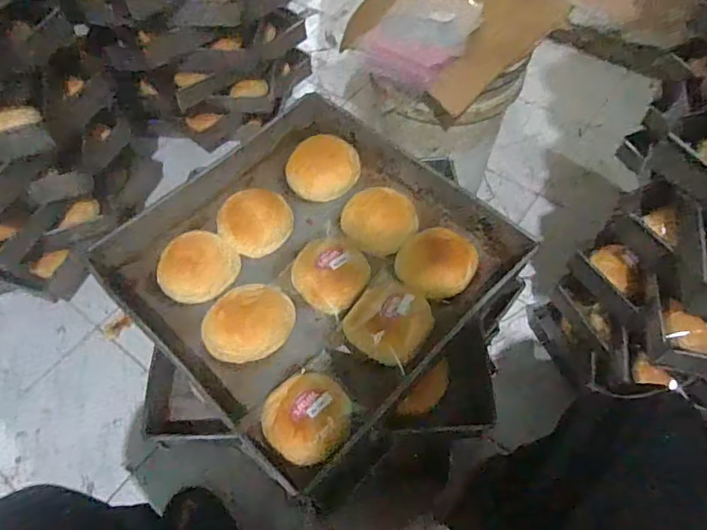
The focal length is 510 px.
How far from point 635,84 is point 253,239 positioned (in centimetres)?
128.0

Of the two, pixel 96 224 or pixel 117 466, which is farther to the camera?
pixel 96 224

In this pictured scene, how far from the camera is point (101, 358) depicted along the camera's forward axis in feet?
3.400

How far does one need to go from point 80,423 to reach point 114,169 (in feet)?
1.710

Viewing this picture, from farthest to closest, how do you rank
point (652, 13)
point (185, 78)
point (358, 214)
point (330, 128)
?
point (652, 13) → point (185, 78) → point (330, 128) → point (358, 214)

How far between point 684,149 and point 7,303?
1.262 m

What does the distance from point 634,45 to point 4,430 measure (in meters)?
1.745

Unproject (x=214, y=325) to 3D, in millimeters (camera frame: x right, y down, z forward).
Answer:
(-162, 70, 588)

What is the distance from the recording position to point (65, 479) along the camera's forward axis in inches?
35.19

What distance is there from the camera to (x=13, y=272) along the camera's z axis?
974 millimetres

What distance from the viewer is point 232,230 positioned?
0.667 meters

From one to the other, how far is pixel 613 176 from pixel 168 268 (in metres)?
1.129

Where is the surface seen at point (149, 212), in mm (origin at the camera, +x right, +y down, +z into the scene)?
(-269, -69, 667)

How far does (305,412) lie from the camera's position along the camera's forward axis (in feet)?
1.722

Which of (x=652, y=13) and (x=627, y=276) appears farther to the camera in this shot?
(x=652, y=13)

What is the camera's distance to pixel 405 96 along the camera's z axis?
3.097 ft

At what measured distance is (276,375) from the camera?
2.000 feet

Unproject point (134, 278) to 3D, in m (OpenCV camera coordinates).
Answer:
(-0.286, 0.017, 0.660)

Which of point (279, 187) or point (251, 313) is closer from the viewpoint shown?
point (251, 313)

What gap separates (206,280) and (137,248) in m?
0.111

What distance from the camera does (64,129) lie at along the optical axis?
943mm

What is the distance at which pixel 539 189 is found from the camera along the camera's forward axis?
4.167 ft

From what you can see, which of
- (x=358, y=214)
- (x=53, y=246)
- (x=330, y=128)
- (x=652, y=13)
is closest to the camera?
(x=358, y=214)
